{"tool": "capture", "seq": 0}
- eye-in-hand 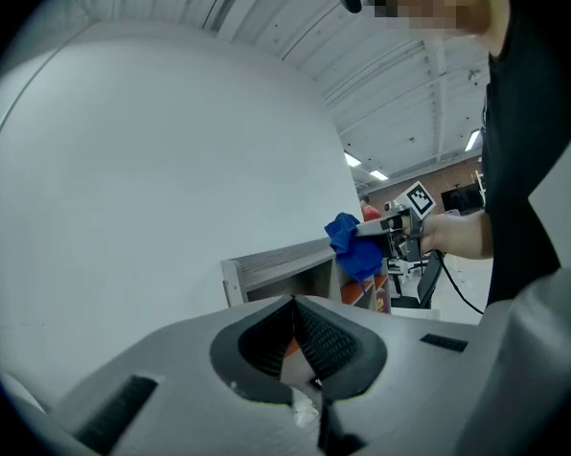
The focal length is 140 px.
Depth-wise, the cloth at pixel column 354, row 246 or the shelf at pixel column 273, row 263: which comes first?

The cloth

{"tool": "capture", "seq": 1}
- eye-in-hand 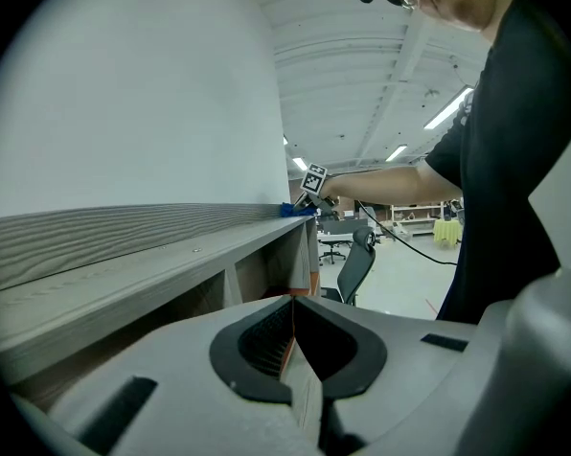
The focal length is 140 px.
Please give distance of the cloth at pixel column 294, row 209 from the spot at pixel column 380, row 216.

Roughly 473.3 cm

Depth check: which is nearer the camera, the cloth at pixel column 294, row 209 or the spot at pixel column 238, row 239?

The spot at pixel column 238, row 239

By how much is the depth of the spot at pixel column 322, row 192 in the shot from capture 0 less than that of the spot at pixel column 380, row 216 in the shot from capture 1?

343.5 cm

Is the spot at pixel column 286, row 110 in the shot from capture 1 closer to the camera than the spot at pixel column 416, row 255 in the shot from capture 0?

Nope

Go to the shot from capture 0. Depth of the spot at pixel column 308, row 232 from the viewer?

Roughly 60.8 cm

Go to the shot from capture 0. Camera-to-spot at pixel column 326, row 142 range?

Roughly 87.5 cm

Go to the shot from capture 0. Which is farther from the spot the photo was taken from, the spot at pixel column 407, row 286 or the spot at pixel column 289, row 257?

The spot at pixel column 407, row 286

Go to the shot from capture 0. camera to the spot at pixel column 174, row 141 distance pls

Roughly 34.2 cm

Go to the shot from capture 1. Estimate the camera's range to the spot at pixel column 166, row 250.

Roughly 12.2 cm

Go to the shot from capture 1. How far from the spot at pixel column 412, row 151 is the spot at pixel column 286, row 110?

Roughly 419.0 cm

